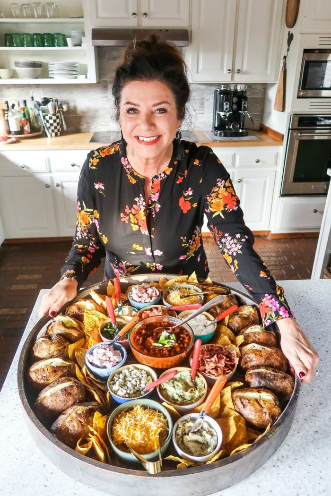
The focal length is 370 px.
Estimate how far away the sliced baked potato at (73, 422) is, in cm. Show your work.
Endpoints: (95, 401), (60, 440)
True size: about 11.6 cm
Size in the image = sqrt((95 - 60)^2 + (440 - 401)^2) = 52 px
Distance = focal length * true size / size in the image = 370 * 11.6 / 52 = 82.5 cm
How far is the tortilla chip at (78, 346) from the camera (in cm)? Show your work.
Endpoints: (85, 339), (68, 357)
True size: about 6.9 cm
Size in the image = sqrt((85 - 68)^2 + (357 - 339)^2) = 25 px
Distance = focal length * true size / size in the image = 370 * 6.9 / 25 = 102.1 cm
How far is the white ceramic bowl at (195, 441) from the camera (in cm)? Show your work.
Endpoints: (172, 437), (222, 437)
True size: about 10.9 cm
Size in the image = 222 - 172 = 50 px
Distance = focal length * true size / size in the image = 370 * 10.9 / 50 = 80.7 cm
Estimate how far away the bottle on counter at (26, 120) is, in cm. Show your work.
Endpoints: (22, 107), (27, 134)
True size: about 26.7 cm
Size in the image = sqrt((27 - 22)^2 + (134 - 107)^2) = 27 px
Distance = focal length * true size / size in the image = 370 * 26.7 / 27 = 365.9 cm
